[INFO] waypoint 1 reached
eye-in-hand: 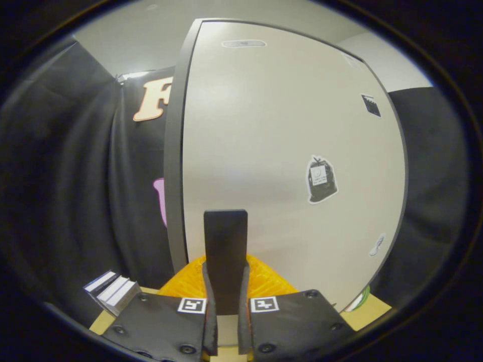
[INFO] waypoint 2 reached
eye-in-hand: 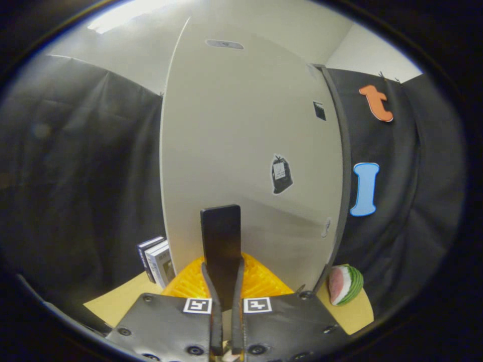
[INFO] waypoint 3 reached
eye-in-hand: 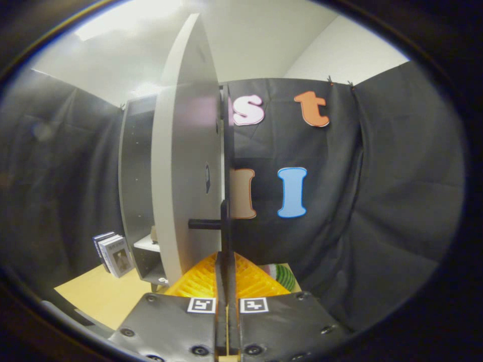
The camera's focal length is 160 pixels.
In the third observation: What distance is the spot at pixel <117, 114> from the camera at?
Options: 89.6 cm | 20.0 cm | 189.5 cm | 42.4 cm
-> 89.6 cm
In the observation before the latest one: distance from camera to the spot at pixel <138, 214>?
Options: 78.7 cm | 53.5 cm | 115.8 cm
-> 78.7 cm
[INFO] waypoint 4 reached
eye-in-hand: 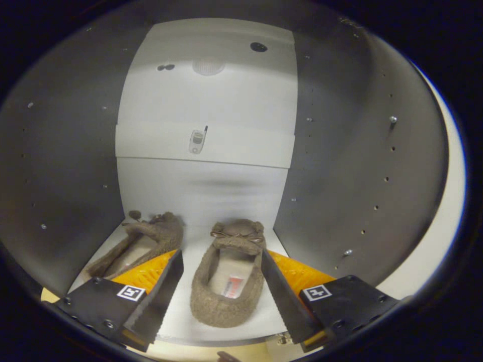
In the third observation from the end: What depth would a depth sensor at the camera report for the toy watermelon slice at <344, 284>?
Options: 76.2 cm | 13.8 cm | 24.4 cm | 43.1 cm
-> 43.1 cm
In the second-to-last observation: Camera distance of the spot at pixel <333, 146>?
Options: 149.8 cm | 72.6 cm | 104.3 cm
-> 72.6 cm
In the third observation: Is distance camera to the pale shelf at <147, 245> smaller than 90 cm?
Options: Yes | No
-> Yes
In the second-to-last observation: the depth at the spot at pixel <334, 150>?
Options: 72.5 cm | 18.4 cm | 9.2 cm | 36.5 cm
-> 72.5 cm
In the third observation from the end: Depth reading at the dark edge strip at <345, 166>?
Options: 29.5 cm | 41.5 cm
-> 29.5 cm
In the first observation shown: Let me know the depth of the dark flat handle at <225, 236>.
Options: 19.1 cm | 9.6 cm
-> 9.6 cm
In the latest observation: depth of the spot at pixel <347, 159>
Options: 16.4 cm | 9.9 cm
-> 16.4 cm
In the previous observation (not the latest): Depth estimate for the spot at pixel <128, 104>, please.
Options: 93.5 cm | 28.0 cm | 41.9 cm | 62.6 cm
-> 41.9 cm
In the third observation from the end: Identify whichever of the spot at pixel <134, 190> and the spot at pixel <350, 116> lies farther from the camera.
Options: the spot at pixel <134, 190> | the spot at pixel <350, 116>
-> the spot at pixel <134, 190>
